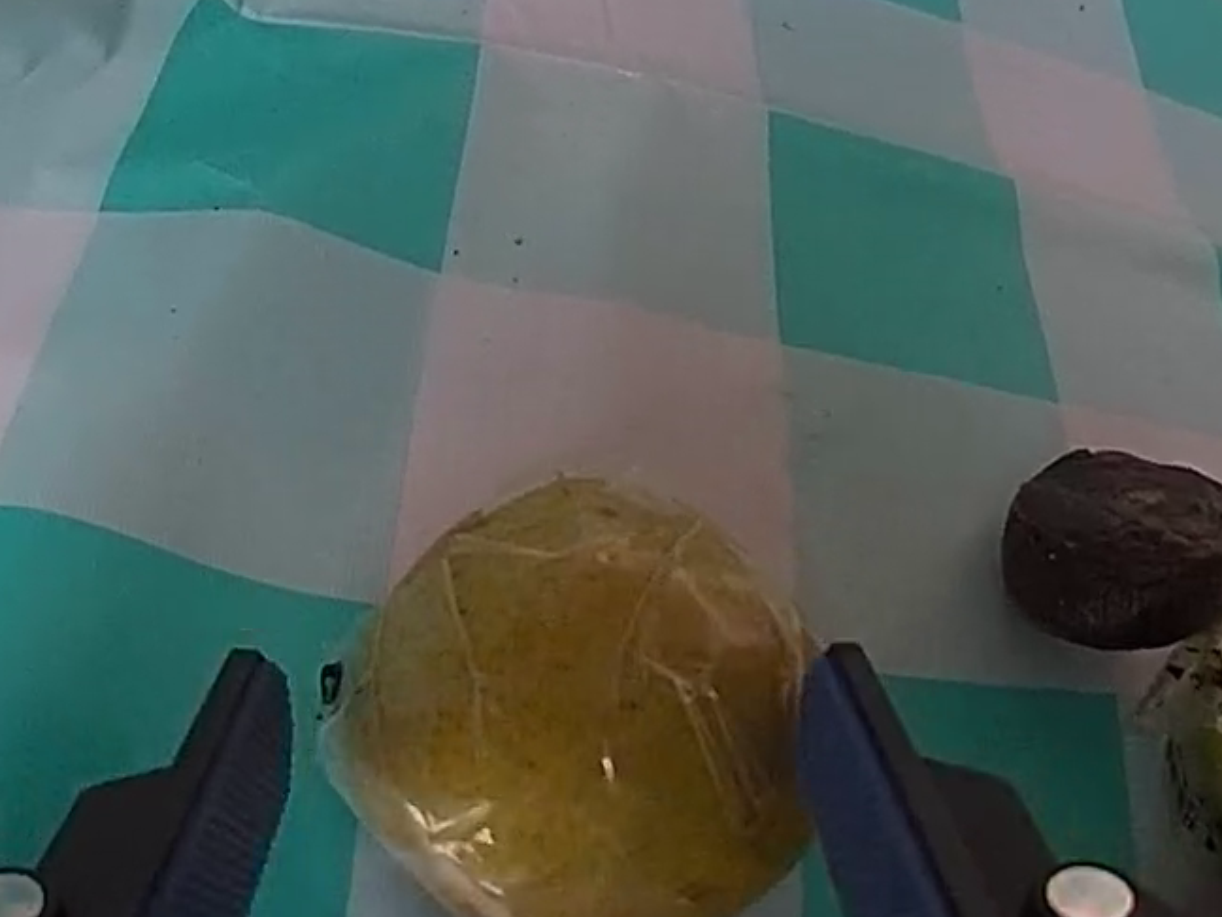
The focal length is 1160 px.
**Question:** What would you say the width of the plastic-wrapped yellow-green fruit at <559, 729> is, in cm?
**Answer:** 5.5 centimeters

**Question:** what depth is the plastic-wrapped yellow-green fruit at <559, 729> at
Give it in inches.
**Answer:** 4.7 inches

